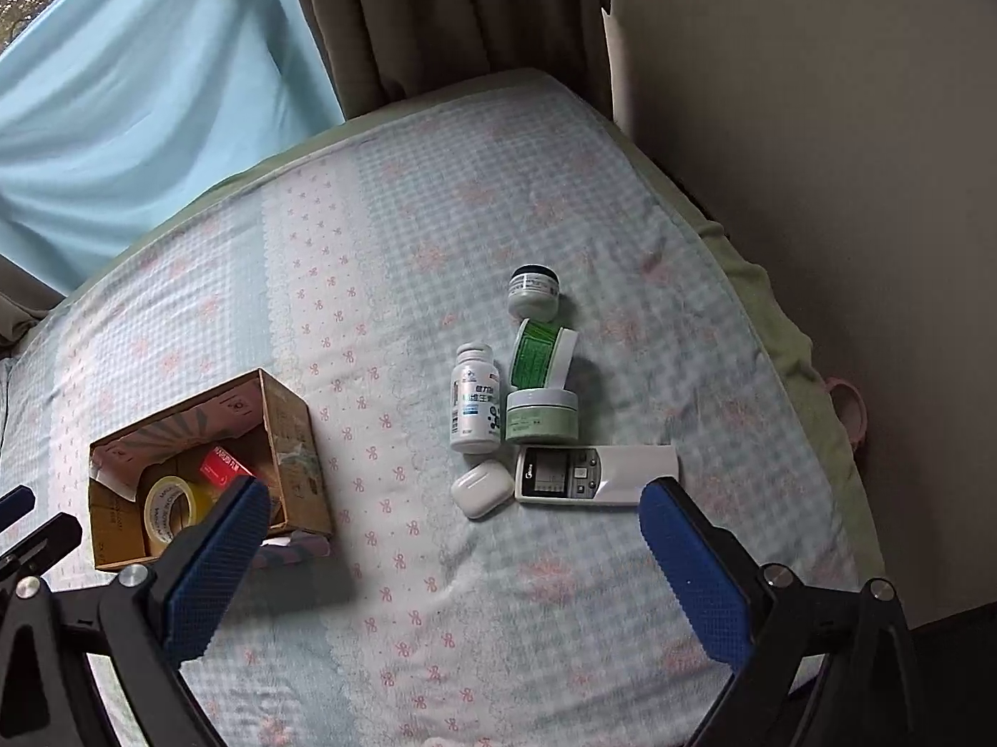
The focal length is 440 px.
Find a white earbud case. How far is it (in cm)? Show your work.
Position in the image: (482, 490)
Edges: (457, 506), (508, 471)
Span in pixels = √((508 − 457)² + (506 − 471)²) = 62 px
Real span ≈ 5.9 cm
Distance from the camera = focal length × real span / span in pixels = 440 × 5.9 / 62 = 41.9 cm
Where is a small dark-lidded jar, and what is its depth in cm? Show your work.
Position in the image: (534, 293)
Edges: (508, 291), (560, 294)
Span in pixels = √((560 − 508)² + (294 − 291)²) = 52 px
Real span ≈ 5.5 cm
Distance from the camera = focal length × real span / span in pixels = 440 × 5.5 / 52 = 46.5 cm
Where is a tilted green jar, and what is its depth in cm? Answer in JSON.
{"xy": [541, 354], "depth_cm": 40.4}
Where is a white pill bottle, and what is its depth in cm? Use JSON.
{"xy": [475, 400], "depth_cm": 42.1}
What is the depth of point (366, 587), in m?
0.400
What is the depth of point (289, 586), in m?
0.413
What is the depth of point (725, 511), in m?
0.345
